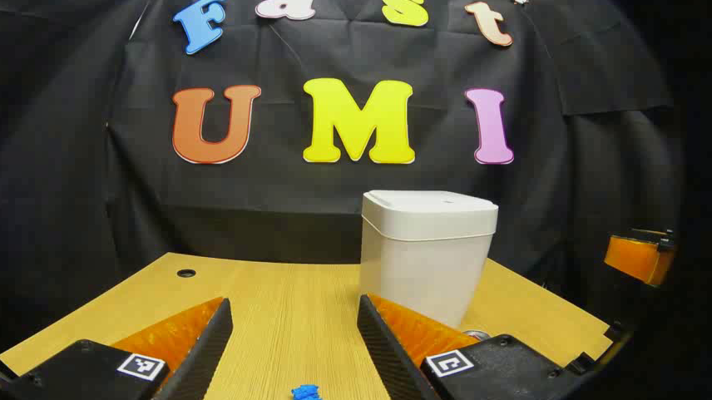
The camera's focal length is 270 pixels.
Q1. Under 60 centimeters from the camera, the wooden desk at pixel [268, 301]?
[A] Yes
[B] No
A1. [A] Yes

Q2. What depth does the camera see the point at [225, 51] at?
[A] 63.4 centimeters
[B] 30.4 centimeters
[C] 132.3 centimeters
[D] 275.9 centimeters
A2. [A] 63.4 centimeters

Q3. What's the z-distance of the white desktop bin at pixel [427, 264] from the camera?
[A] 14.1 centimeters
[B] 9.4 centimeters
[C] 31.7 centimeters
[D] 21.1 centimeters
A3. [C] 31.7 centimeters

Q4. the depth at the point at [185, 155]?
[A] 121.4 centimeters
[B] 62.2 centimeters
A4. [B] 62.2 centimeters

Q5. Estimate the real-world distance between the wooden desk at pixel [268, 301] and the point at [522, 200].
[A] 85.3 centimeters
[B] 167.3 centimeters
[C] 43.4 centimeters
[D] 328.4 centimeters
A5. [A] 85.3 centimeters

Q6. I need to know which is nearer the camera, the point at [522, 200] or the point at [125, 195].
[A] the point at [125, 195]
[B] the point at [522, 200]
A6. [A] the point at [125, 195]

